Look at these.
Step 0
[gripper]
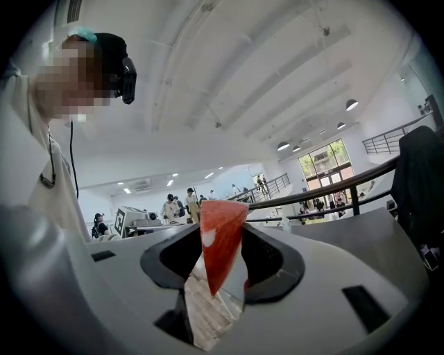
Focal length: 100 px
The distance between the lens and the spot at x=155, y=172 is 2.39 meters.
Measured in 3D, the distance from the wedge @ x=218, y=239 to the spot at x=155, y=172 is 2.87 meters.
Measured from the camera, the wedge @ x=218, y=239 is 0.07 meters away.
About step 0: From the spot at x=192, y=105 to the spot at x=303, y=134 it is 6.16 meters.
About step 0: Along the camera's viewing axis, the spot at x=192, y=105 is 2.47 meters out.
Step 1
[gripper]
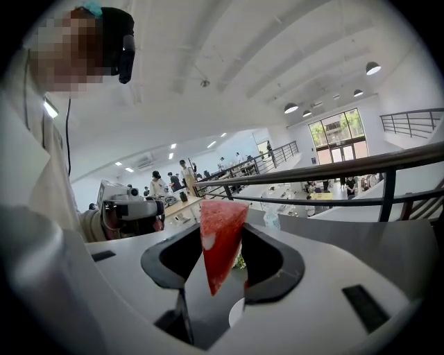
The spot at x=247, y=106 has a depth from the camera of 3.84 meters.
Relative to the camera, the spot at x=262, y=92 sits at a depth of 3.50 meters.
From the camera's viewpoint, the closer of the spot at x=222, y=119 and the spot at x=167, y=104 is the spot at x=167, y=104.
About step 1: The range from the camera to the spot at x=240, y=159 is 5.86 meters.
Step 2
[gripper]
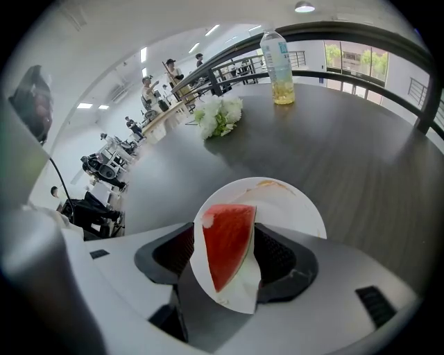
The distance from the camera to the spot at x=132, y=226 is 0.20 meters.
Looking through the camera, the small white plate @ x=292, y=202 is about 0.11 meters away.
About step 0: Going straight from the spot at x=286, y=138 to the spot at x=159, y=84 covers 6.72 meters.
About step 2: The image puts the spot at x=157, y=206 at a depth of 0.21 meters.
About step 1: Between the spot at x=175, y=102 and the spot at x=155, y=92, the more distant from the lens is the spot at x=175, y=102.
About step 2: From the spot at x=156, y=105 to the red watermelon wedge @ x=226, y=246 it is 2.54 meters.
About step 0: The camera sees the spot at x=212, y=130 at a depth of 3.79 meters.
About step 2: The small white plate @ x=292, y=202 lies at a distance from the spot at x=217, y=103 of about 0.26 meters.
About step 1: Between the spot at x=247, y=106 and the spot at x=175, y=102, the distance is 2.84 meters.
